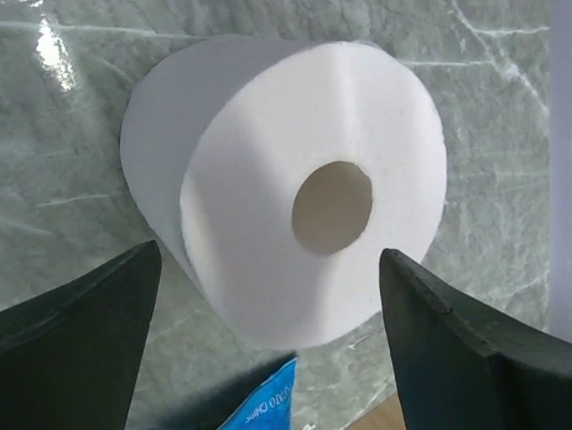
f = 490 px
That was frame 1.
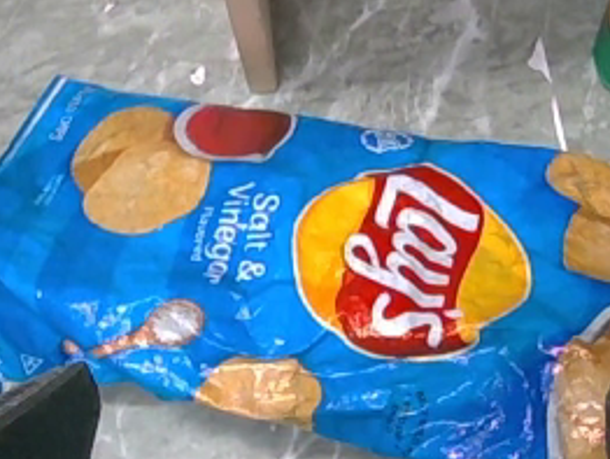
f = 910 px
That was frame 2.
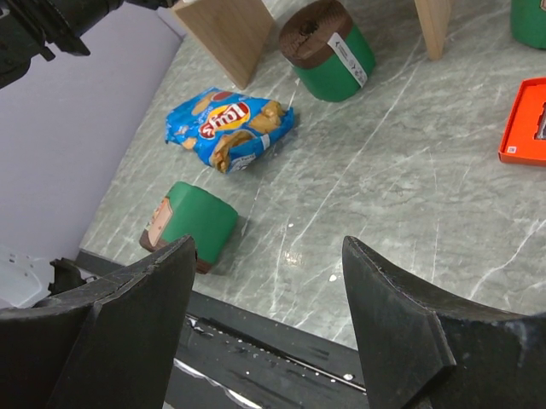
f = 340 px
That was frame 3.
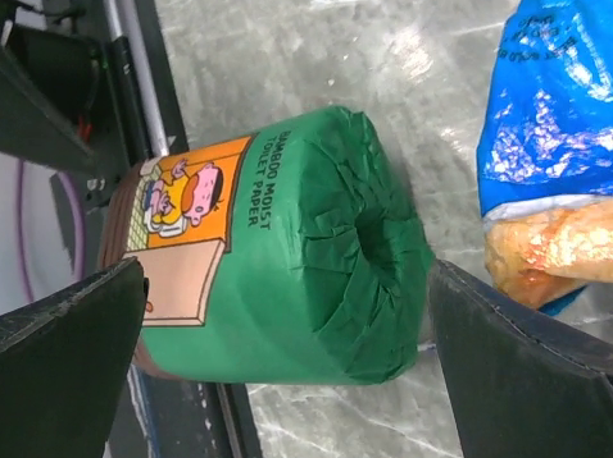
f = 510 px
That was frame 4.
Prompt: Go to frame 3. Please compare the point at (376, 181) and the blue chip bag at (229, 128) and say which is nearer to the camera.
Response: The point at (376, 181)

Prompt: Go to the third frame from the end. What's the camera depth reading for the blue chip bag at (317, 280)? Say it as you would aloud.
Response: Thirty-six centimetres

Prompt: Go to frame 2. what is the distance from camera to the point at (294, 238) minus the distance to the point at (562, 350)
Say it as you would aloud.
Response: Five centimetres

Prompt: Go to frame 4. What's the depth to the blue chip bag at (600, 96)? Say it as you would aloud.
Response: Fourteen centimetres

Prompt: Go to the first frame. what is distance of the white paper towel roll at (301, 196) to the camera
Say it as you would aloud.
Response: Seventeen centimetres

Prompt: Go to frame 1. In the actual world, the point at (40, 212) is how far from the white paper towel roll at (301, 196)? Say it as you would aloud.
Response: Thirteen centimetres

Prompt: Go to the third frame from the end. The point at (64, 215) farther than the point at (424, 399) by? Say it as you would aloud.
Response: Eight centimetres

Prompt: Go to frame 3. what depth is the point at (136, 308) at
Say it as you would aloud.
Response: Nine centimetres

